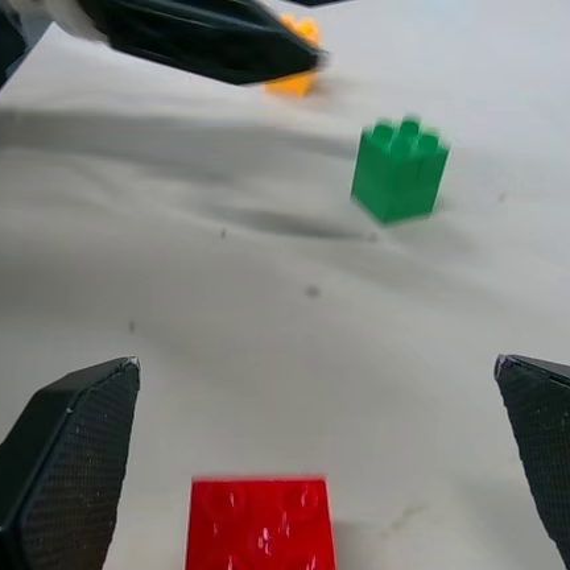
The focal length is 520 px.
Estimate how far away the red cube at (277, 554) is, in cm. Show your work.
Real size ≈ 3.1 cm
Edge pixels: (186, 554), (335, 554)
Size in pixels = 335 − 186 = 149 px
Distance from the camera = focal length × real size ÷ size in pixels = 520 × 3.1 ÷ 149 = 10.8 cm
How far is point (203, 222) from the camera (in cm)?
24.8
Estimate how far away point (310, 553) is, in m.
0.109
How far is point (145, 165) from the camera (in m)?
0.283
